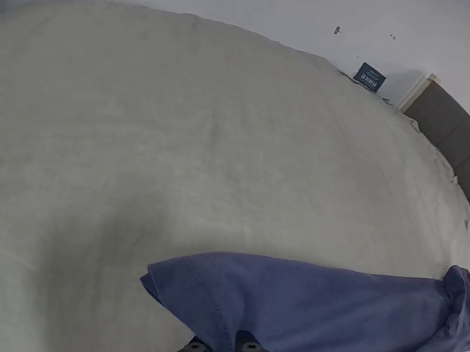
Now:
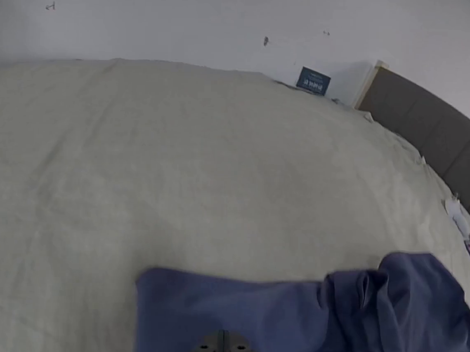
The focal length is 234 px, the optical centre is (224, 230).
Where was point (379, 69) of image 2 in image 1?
[431, 82]
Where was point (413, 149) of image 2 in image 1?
[449, 166]
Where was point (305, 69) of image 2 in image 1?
[365, 65]
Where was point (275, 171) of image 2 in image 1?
[378, 185]
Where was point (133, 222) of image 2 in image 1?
[318, 224]
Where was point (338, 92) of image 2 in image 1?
[389, 92]
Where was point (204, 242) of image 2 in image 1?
[359, 245]
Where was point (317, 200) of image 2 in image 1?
[402, 215]
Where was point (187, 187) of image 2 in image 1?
[338, 193]
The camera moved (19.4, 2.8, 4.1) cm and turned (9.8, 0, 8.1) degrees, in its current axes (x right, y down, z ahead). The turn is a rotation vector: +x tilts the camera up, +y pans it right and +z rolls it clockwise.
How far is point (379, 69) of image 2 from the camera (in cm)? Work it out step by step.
In image 1: (431, 82)
Lens distortion: too large to triangulate
Estimated depth: about 82.9 cm
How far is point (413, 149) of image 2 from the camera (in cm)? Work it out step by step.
In image 1: (449, 166)
Lens distortion: too large to triangulate
Estimated depth: about 67.9 cm
